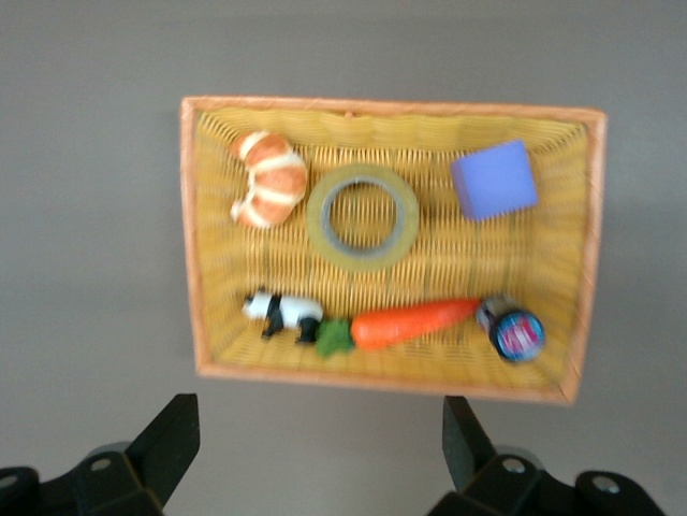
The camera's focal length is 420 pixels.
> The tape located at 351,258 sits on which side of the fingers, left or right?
Right.
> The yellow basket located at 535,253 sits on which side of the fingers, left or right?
Right.
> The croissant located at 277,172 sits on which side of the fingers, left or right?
Left.
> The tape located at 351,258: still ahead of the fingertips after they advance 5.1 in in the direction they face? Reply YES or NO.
YES.
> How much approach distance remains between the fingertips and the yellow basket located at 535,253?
29 cm.
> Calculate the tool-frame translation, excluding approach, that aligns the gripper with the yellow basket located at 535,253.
Right: 21 cm; up: 5 cm.
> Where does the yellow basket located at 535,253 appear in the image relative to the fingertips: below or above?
Above.
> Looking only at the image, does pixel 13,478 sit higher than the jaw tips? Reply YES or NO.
NO.
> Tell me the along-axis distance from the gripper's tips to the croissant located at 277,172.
26 cm.
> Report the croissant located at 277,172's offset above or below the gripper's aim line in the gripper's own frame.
Up: 13 cm.
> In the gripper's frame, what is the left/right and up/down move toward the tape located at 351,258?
Right: 1 cm; up: 4 cm.
